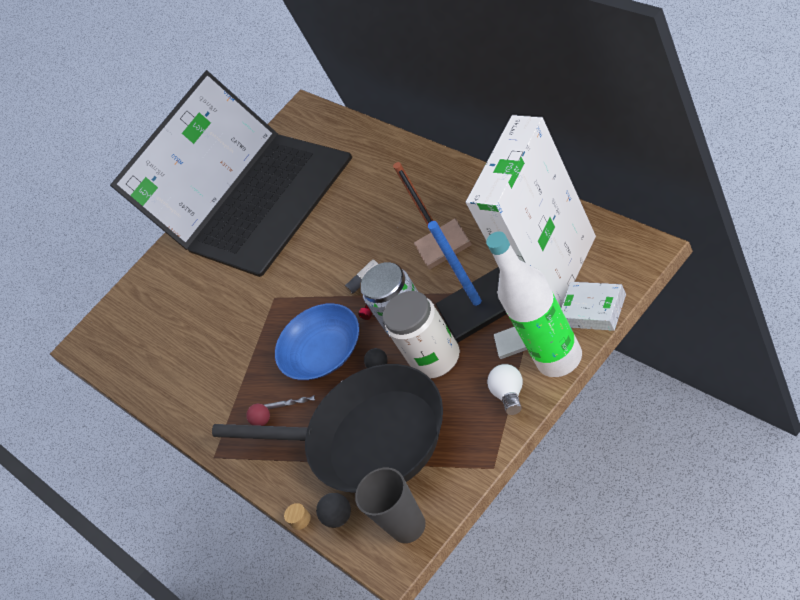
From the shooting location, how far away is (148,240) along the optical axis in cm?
391.9

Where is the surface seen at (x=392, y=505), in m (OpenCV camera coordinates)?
(-0.011, 0.314, 2.093)

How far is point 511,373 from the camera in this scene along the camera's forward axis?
7.004 feet

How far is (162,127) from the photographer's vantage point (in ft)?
8.818

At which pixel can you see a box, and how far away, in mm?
(533,203), 2111 mm

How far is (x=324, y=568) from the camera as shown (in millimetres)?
2990

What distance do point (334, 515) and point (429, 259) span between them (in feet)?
1.708

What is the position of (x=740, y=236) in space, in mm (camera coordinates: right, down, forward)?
(770, -144, 3095)

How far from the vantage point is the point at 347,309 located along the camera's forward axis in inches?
93.66

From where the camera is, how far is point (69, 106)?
4506mm

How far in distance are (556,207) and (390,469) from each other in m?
0.498

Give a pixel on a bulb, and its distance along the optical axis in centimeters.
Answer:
(506, 387), 212.7 centimeters

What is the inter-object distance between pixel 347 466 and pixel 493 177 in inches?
20.77

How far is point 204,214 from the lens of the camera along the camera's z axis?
2707 millimetres

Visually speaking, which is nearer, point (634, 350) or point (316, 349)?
point (316, 349)

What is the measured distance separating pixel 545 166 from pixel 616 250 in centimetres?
23.1

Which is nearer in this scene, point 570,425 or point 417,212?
point 417,212

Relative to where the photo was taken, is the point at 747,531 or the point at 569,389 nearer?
the point at 569,389

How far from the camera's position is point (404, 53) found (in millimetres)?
2579
